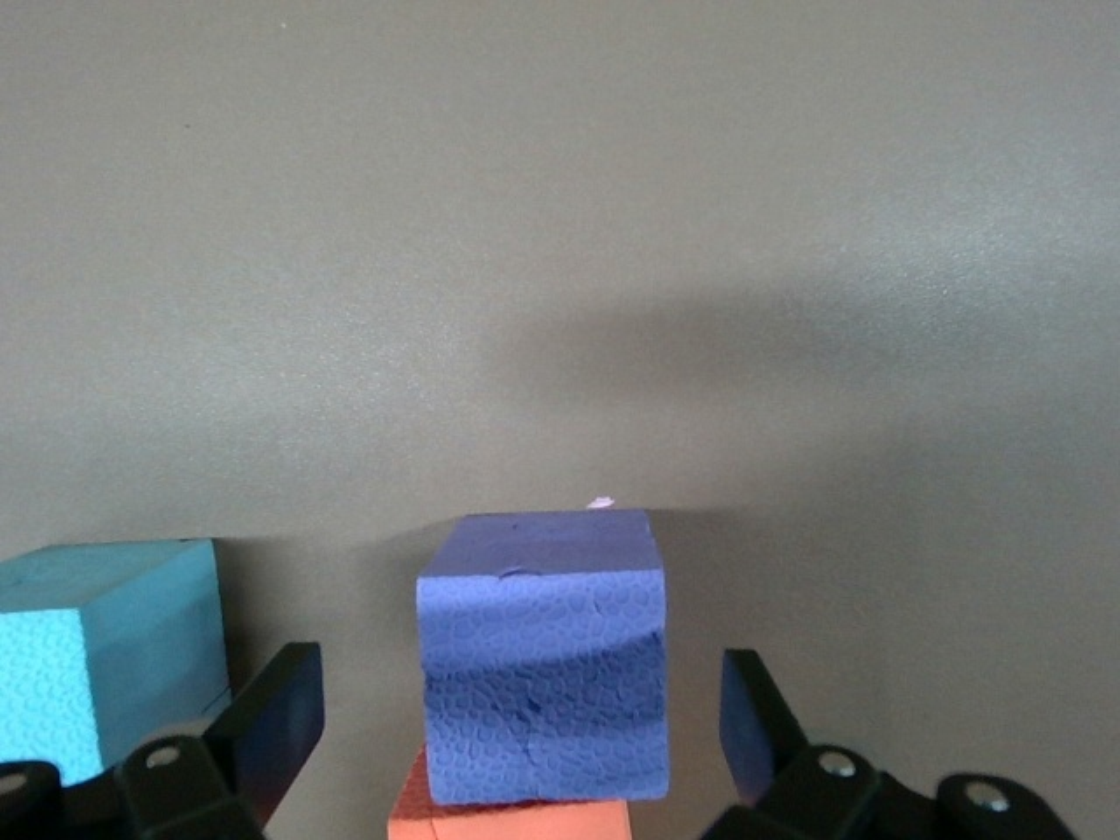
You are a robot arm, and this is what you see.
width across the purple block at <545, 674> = 0.06 metres
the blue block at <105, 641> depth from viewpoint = 0.17 metres
